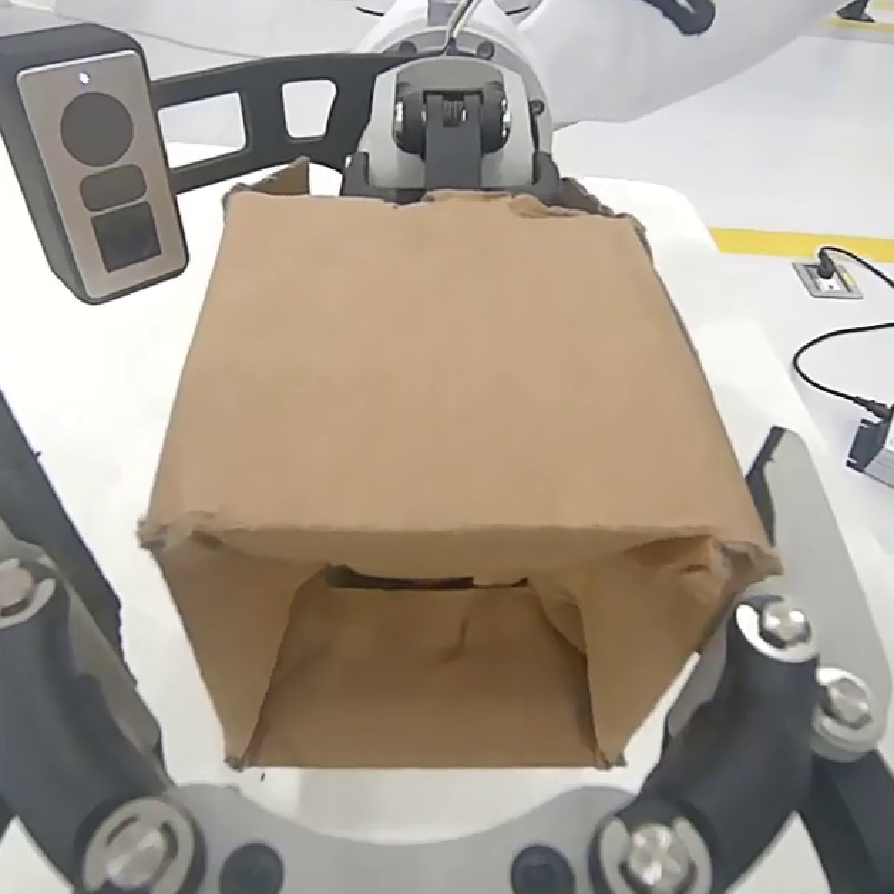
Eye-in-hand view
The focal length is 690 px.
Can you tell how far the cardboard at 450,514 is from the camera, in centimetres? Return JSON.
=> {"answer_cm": 8.4}
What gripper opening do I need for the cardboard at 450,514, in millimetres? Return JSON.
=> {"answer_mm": 76}
